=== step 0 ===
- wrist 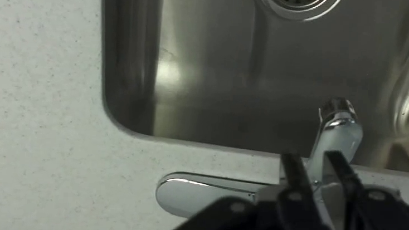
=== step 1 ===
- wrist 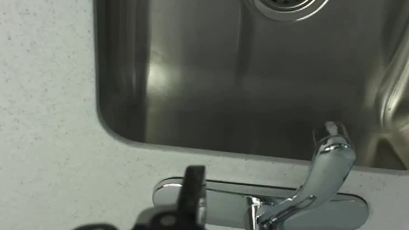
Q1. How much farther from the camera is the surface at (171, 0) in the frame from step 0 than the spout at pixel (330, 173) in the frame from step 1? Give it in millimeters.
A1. 251 mm

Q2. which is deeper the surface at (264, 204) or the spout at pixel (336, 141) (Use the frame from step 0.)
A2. The spout at pixel (336, 141)

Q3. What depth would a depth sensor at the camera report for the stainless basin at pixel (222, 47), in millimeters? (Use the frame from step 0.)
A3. 536 mm

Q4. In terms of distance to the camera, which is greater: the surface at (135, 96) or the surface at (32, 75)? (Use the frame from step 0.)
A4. The surface at (135, 96)

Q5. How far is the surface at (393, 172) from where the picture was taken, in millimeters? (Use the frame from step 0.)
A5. 438 mm

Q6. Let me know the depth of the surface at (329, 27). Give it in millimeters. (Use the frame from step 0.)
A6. 515 mm

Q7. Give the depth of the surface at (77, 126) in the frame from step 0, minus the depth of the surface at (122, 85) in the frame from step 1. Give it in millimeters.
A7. -92 mm

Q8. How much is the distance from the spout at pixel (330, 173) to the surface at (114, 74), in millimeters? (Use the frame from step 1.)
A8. 313 mm

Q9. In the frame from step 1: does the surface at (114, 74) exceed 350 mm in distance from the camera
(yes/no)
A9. Yes

